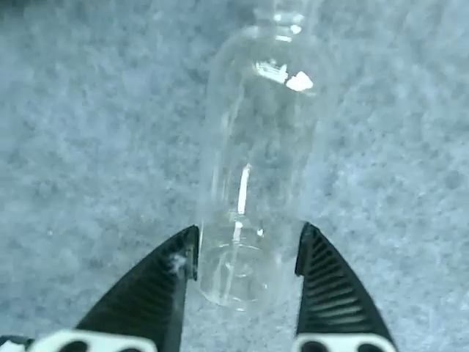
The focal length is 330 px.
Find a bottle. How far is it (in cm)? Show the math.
Position in the image: (271, 88)
Opposite edges: (203, 147), (307, 158)
Span in pixels = sqrt((307 - 203)**2 + (158 - 147)**2) = 105 px
Real span ~ 4.2 cm
Distance = focal length * real span / span in pixels = 330 * 4.2 / 105 = 13.2 cm
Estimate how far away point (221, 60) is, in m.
0.12
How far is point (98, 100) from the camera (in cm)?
12.8
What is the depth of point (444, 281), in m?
0.16
